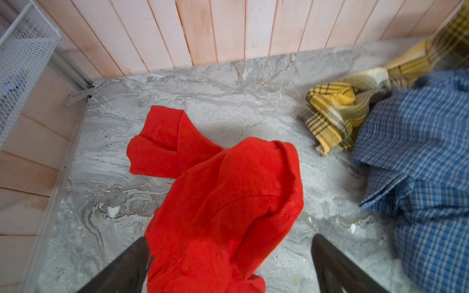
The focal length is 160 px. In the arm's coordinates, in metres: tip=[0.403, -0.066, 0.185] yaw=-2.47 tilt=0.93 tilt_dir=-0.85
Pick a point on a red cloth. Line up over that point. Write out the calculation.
Red cloth: pixel (228, 212)
Where the gripper would land: (234, 243)
Gap right in the picture ≈ -0.004 m
Gap up in the picture ≈ 0.025 m
Picture right, in the arm's axes = (cos(yaw), sin(yaw)) = (cos(-2.47), sin(-2.47)) = (-0.783, -0.622)
Picture up, in the arm's axes = (-sin(yaw), cos(yaw)) = (0.622, -0.783)
Move = gap right · picture right + gap up · picture up = -0.004 · (-0.783, -0.622) + 0.025 · (0.622, -0.783) = (0.019, -0.017) m
Target = tip + move = (0.403, -0.066) + (0.019, -0.017) = (0.422, -0.083) m
Distance to move = √(0.019² + (-0.017)²) = 0.025 m
Lined up before moving (within 0.02 m)? 0.025 ≥ 0.02, so no
